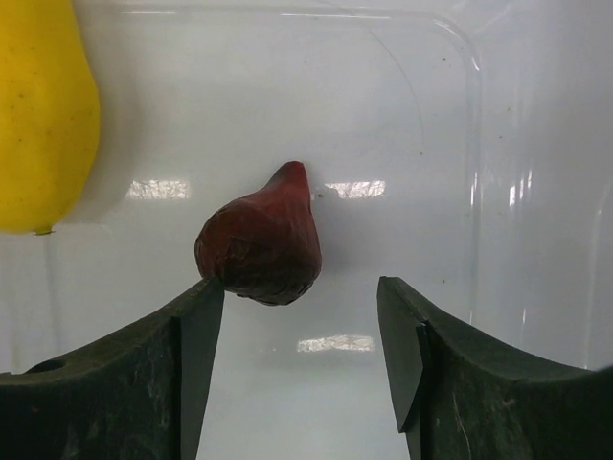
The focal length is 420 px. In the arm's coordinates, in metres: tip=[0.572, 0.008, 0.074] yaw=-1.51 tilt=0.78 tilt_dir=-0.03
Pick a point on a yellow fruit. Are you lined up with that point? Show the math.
Yellow fruit: pixel (5, 103)
Spot straight below the gripper: (299, 279)
Gap right in the picture ~ -0.094 m
Gap up in the picture ~ 0.062 m
Picture right, in the arm's axes = (cos(yaw), sin(yaw)) = (cos(-1.51), sin(-1.51)) = (0.061, -0.998)
Picture up, in the arm's axes = (-sin(yaw), cos(yaw)) = (0.998, 0.061)
Move = gap right * picture right + gap up * picture up = -0.094 * (0.061, -0.998) + 0.062 * (0.998, 0.061) = (0.056, 0.098) m
Target = tip + move = (0.572, 0.008) + (0.056, 0.098) = (0.628, 0.106) m
Length of the move = sqrt(0.056**2 + 0.098**2) = 0.113 m
Lined up (within 0.02 m)? 0.113 >= 0.02, so no
